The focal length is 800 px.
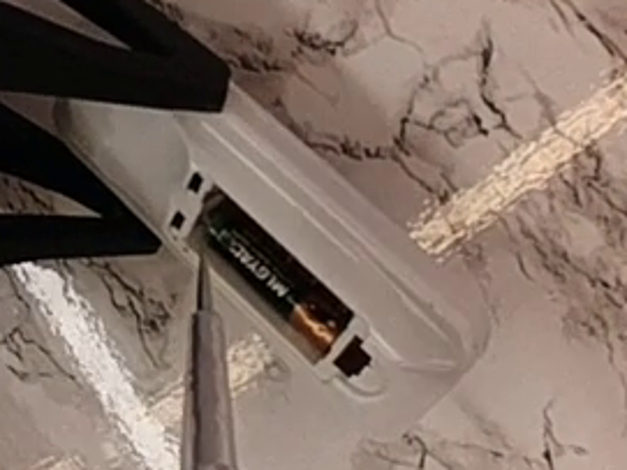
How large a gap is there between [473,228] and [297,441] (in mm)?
83

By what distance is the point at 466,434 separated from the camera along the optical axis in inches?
9.22

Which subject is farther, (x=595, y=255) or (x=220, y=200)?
(x=595, y=255)

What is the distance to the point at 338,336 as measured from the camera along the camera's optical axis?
0.609ft

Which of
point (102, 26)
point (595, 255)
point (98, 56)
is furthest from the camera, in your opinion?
point (595, 255)

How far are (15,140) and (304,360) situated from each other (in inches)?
4.16

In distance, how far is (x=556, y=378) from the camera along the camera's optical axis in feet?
0.761

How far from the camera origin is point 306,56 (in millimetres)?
239

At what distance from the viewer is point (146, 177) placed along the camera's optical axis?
19.7cm

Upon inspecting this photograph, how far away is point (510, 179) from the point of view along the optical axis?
234mm

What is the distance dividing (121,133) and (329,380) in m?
0.080

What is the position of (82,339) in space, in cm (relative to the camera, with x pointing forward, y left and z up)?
(24.4, 7.3, -3.3)

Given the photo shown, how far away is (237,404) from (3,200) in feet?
0.330

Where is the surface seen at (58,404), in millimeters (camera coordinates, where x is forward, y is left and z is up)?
(244, 81, -55)

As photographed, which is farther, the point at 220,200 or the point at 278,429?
the point at 278,429

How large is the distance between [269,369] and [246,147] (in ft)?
0.273

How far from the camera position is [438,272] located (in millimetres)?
178

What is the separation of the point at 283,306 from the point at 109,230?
0.054 meters

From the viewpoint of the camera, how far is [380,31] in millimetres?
237

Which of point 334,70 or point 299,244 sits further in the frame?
point 334,70

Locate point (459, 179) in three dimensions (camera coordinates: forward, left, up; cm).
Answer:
(23.5, -4.3, 1.6)

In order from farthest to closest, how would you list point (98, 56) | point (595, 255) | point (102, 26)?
point (595, 255) → point (102, 26) → point (98, 56)

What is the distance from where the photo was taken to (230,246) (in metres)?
0.195
